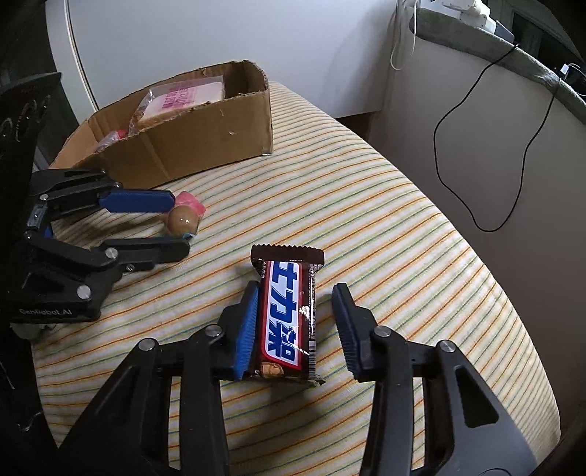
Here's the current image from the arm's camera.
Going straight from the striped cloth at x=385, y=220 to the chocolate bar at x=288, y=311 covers 98 mm.
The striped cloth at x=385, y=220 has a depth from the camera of 153 mm.
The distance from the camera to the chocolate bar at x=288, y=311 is 98 mm.
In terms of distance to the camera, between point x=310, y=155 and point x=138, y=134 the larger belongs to point x=310, y=155.
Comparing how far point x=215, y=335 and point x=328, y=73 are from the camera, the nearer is point x=215, y=335.
